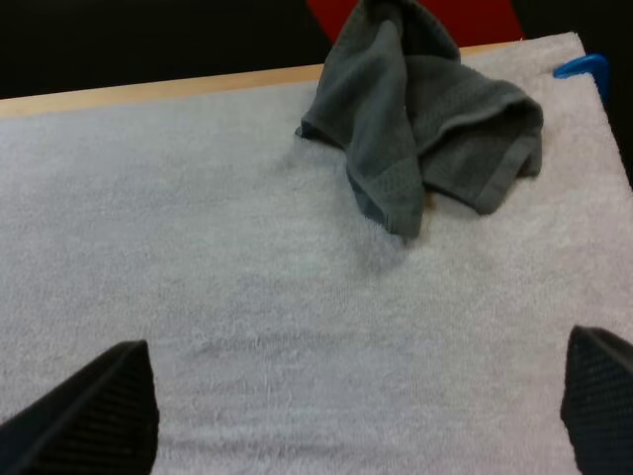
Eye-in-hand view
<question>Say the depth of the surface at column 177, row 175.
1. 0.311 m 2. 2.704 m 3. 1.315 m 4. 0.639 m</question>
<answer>4. 0.639 m</answer>
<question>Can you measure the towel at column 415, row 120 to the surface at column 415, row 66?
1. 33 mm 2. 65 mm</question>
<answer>2. 65 mm</answer>
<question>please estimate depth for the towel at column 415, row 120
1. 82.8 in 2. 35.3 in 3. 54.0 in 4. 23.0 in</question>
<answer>4. 23.0 in</answer>
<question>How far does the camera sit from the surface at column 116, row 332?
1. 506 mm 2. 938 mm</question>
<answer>1. 506 mm</answer>
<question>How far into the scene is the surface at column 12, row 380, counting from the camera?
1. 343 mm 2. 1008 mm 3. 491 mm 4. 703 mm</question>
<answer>3. 491 mm</answer>
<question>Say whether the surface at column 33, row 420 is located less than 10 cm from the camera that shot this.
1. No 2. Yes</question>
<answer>2. Yes</answer>
